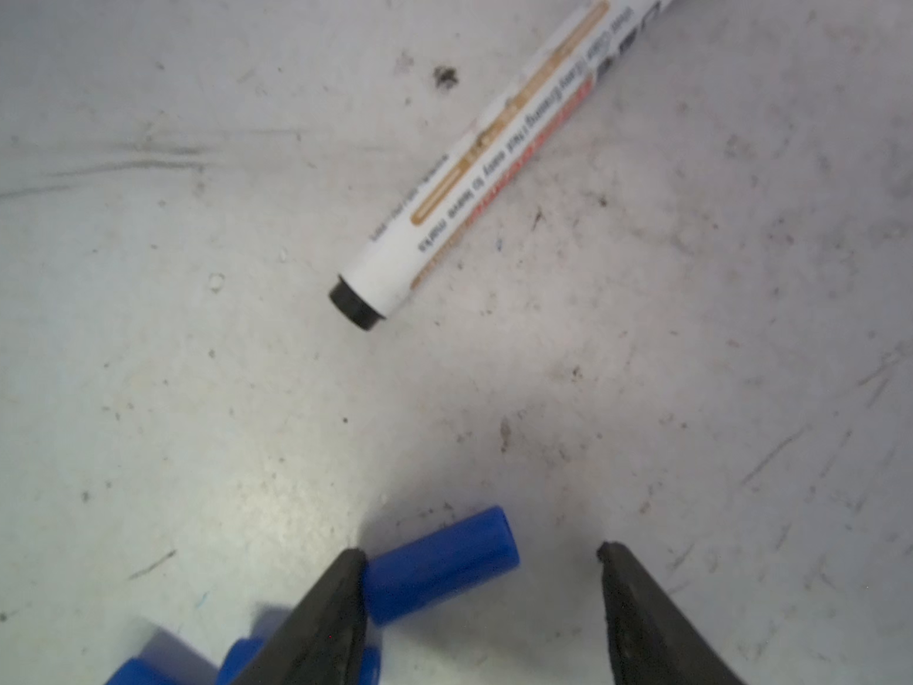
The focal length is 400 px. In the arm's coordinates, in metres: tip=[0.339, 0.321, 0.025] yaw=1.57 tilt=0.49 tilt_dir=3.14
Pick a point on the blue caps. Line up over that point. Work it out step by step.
Blue caps: at (440, 563)
Spot straight below the gripper: (477, 566)
Gap right in the picture ≈ -0.008 m
Gap up in the picture ≈ 0.002 m
Picture right, in the arm's axes = (cos(yaw), sin(yaw)) = (cos(1.57), sin(1.57)) = (0.001, 1.000)
Picture up, in the arm's axes = (-sin(yaw), cos(yaw)) = (-1.000, 0.001)
Move = gap right × picture right + gap up × picture up = -0.008 × (0.001, 1.000) + 0.002 × (-1.000, 0.001) = (-0.002, -0.008) m
Goal = tip + move = (0.339, 0.321) + (-0.002, -0.008) = (0.337, 0.313) m
Length of the move = √((-0.002)² + (-0.008)²) = 0.008 m
Lined up to begin with (within 0.02 m)? 0.008 < 0.02, so yes
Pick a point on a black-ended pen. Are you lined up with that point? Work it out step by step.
Black-ended pen: at (474, 165)
Spot straight below the gripper: (477, 566)
Gap right in the picture ≈ -0.001 m
Gap up in the picture ≈ 0.085 m
Picture right, in the arm's axes = (cos(yaw), sin(yaw)) = (cos(1.57), sin(1.57)) = (0.001, 1.000)
Picture up, in the arm's axes = (-sin(yaw), cos(yaw)) = (-1.000, 0.001)
Move = gap right × picture right + gap up × picture up = -0.001 × (0.001, 1.000) + 0.085 × (-1.000, 0.001) = (-0.085, -0.001) m
Goal = tip + move = (0.339, 0.321) + (-0.085, -0.001) = (0.254, 0.320) m
Length of the move = √((-0.085)² + (-0.001)²) = 0.085 m
Lined up (within 0.02 m)? 0.085 ≥ 0.02, so no
